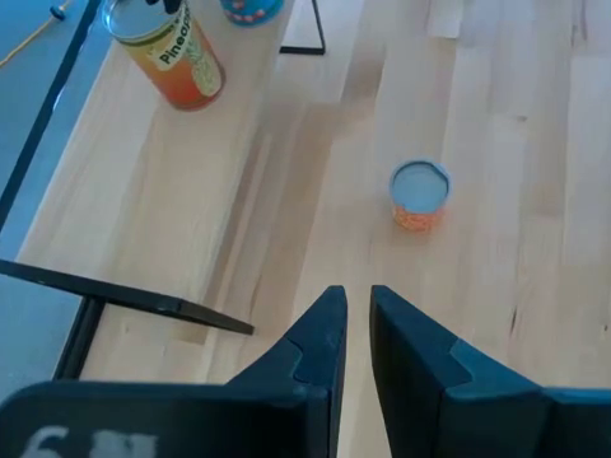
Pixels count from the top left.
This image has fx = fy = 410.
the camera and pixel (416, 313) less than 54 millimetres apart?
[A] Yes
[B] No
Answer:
B
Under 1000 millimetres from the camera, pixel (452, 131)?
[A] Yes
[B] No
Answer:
A
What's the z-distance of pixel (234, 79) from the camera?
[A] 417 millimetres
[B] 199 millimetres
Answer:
A
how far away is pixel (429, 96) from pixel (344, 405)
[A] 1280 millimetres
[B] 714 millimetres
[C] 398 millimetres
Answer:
C
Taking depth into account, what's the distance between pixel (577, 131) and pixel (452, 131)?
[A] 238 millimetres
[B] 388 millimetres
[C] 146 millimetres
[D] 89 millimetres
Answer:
C
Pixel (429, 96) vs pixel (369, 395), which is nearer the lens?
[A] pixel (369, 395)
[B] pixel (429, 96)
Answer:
A
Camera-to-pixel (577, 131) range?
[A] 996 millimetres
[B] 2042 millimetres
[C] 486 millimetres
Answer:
C
